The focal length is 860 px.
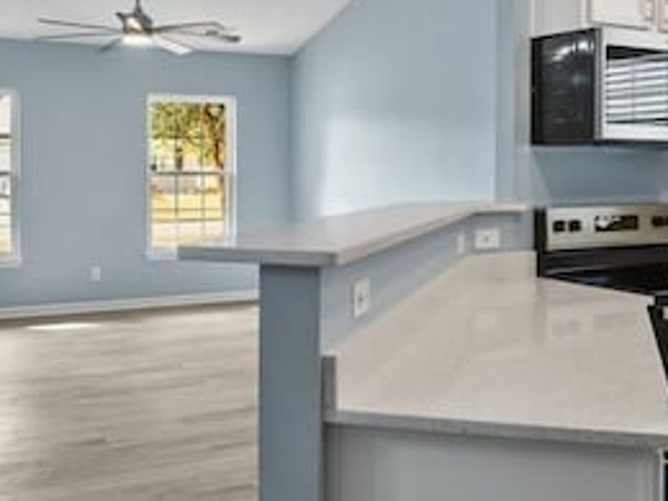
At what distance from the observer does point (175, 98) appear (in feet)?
27.2

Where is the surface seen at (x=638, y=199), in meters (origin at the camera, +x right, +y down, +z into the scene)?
(1.27, -0.22, 3.52)

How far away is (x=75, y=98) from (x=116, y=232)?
4.21 ft

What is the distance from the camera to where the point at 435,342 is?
2081 mm

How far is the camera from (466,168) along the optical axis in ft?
19.5

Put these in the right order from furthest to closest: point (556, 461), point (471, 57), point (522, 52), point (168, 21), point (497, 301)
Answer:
point (168, 21) > point (471, 57) > point (522, 52) > point (497, 301) > point (556, 461)

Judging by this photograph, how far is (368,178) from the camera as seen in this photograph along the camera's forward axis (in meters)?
7.18

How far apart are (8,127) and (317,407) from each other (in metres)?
6.87

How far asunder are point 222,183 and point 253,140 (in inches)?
21.1

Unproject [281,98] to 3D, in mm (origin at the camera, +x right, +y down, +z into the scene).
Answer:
(-534, -1564, 8703)

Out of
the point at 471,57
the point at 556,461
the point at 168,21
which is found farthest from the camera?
the point at 168,21

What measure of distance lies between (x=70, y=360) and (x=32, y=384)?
637 mm

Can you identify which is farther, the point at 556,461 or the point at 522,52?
the point at 522,52

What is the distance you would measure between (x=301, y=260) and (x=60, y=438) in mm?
3184

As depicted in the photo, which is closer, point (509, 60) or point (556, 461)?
point (556, 461)

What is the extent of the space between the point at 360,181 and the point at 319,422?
18.8 feet

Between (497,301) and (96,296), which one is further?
(96,296)

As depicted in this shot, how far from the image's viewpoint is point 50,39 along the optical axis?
759 cm

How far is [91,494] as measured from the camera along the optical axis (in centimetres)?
358

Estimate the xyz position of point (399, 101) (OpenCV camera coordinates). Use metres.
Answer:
(0.52, -1.19, 6.68)

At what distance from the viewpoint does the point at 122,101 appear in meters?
8.04

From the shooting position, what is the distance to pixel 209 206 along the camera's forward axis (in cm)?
863

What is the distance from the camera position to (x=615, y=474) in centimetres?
154
